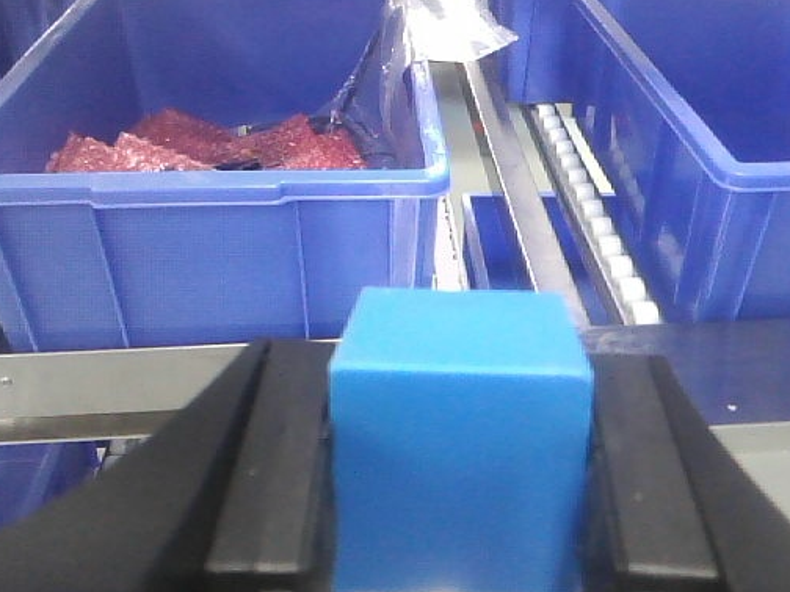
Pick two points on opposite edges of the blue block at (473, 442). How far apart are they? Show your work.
Real size ≈ 3.2 cm
Opposite edges: (336, 440), (586, 445)
Apparent size = sqrt((586 - 336)^2 + (445 - 440)^2) = 250 px
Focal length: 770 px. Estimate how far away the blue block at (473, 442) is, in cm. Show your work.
Distance from the camera = focal length * real size / apparent size = 770 * 3.2 / 250 = 9.9 cm
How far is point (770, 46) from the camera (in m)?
0.990
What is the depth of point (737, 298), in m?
0.633
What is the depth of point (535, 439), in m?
0.099
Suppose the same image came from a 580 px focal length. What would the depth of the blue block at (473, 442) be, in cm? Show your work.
Distance from the camera = focal length * real size / apparent size = 580 * 3.2 / 250 = 7.4 cm
